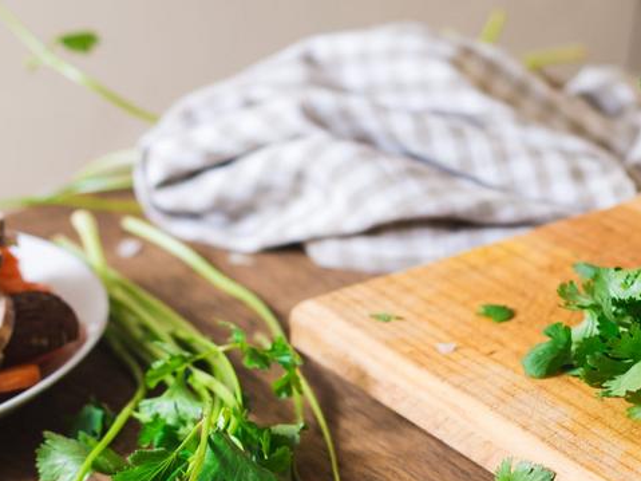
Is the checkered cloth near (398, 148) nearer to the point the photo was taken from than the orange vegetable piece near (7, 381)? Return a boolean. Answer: false
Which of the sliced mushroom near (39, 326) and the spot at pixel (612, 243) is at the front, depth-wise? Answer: sliced mushroom near (39, 326)
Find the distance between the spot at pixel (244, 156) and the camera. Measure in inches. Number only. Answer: 41.2
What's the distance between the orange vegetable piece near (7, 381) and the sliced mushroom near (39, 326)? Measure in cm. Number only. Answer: 3.1
